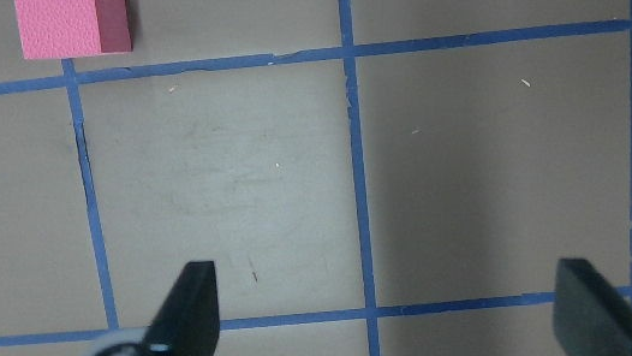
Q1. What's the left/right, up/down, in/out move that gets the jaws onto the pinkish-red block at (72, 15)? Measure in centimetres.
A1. 21.7 cm to the left, 7.1 cm up, 26.8 cm forward

